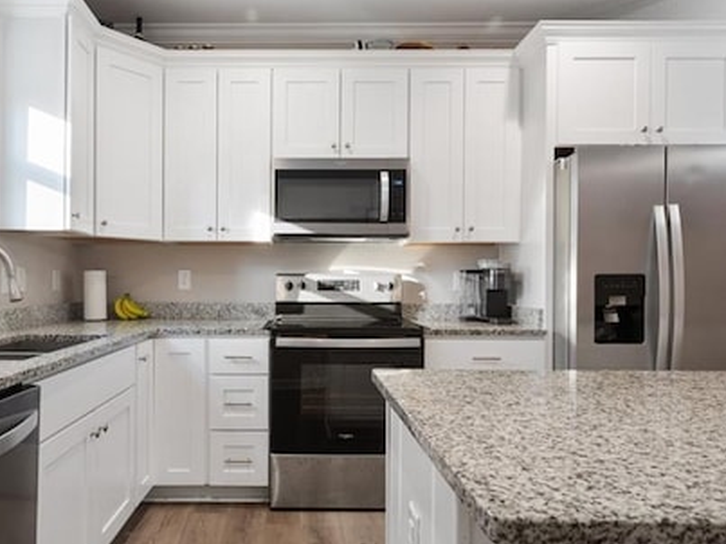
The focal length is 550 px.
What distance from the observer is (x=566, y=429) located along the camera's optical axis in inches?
34.1

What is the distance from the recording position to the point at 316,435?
2.66 m

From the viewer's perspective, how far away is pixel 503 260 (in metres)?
3.36

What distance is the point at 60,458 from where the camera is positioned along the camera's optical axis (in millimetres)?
1521

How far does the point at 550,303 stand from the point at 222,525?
188 centimetres

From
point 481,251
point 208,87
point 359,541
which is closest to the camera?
point 359,541

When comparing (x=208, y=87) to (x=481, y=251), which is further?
(x=481, y=251)

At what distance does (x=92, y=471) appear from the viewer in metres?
1.79

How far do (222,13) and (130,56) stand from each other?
642mm

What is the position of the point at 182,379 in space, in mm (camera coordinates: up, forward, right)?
(-535, 2614, -902)

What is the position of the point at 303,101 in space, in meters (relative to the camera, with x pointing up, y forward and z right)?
(0.93, 2.97, -0.34)

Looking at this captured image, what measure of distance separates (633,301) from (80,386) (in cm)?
235

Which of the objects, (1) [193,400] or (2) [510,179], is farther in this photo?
(2) [510,179]

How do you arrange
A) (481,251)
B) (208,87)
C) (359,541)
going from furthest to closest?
(481,251) → (208,87) → (359,541)

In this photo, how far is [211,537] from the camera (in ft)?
7.54

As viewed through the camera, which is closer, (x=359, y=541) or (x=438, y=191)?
(x=359, y=541)

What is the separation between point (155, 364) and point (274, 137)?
4.46 feet

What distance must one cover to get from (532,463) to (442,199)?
2.49 meters

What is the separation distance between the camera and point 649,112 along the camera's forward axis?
291cm

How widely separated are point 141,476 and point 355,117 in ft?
6.97

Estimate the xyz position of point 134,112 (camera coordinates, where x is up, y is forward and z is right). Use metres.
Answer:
(0.84, 2.74, -1.21)

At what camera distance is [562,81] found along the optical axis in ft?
9.36

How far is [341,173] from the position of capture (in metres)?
2.96
